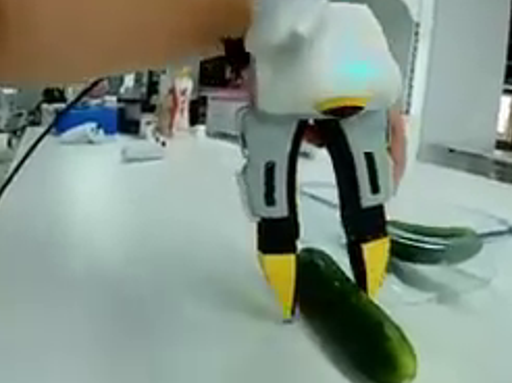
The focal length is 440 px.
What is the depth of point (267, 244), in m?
0.266
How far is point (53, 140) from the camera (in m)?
1.127
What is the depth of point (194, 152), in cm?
105.9
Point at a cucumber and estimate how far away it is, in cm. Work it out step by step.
Location: (350, 323)
Edge pixels: (326, 345), (372, 299)
Span in the image = √((372 − 326)² + (345 − 299)²) = 65 px
Real span ≈ 4.0 cm
Distance = focal length × real span / span in the image = 440 × 4.0 / 65 = 27.1 cm
